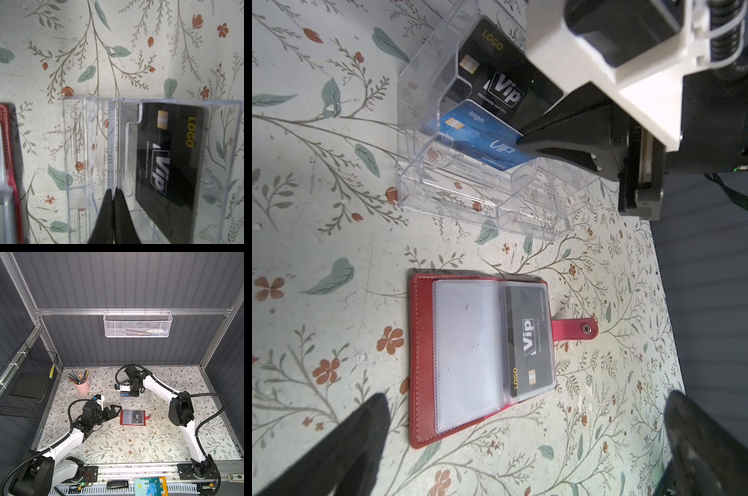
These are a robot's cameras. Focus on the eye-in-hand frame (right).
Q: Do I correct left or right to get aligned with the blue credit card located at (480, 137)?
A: left
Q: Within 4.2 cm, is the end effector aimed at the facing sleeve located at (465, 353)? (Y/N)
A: N
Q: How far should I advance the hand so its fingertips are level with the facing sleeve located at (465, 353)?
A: approximately 8.9 cm
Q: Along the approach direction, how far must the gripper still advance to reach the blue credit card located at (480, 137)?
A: approximately 16.6 cm
